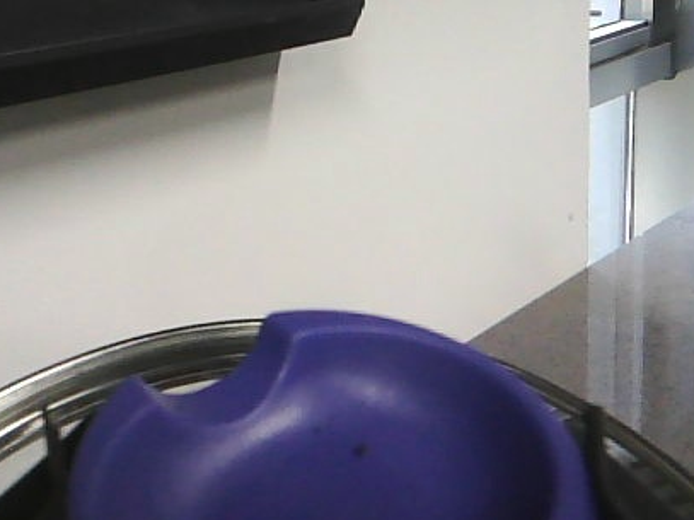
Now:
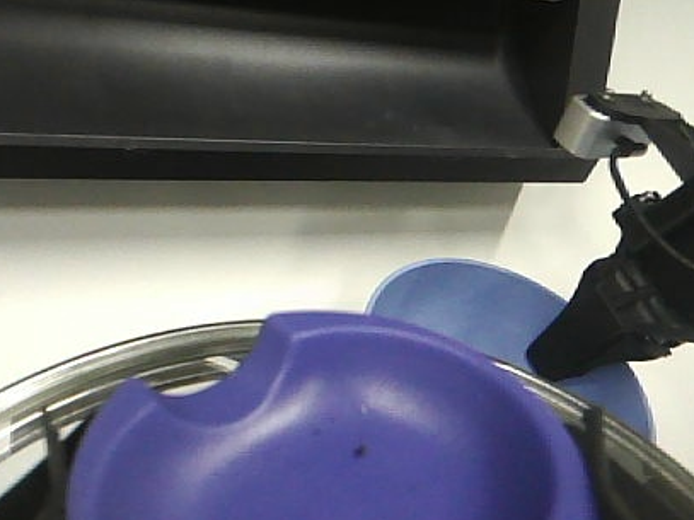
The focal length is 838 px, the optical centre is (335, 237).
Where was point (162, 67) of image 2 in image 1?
out of view
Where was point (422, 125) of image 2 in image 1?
[151, 0]
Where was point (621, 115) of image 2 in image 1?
moved
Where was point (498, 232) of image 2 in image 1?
[265, 112]
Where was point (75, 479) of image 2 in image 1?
on the gripper
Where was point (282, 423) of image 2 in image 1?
moved
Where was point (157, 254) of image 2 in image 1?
out of view
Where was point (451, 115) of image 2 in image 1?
out of view
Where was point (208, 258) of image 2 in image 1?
out of view
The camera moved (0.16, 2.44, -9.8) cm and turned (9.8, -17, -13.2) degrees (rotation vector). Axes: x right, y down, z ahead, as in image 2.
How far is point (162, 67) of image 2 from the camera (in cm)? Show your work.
Same point in image 1: out of view, so can't triangulate
Depth ~ 46.8 cm
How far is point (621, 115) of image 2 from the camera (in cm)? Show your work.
Same point in image 1: it moved, so can't triangulate
Depth ~ 36.3 cm
